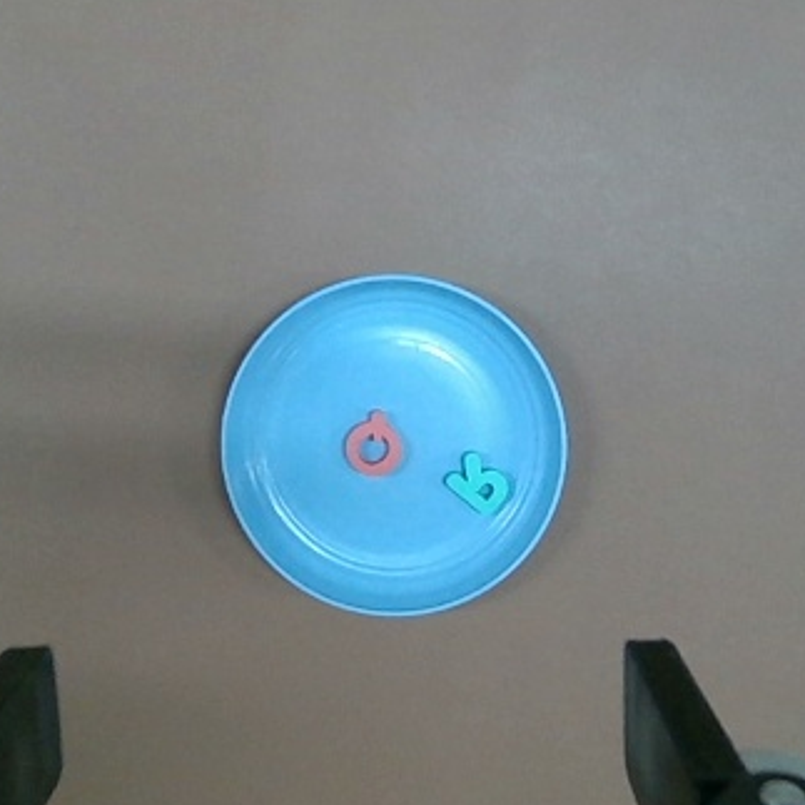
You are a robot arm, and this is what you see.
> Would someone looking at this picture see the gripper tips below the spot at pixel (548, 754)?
No.
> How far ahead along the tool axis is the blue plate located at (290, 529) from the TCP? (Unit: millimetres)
Still 392 millimetres.
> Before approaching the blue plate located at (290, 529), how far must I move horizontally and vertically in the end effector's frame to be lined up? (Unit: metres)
The gripper should go 0.054 metres to the left and 0.118 metres down.
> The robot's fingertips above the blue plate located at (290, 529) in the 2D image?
No.
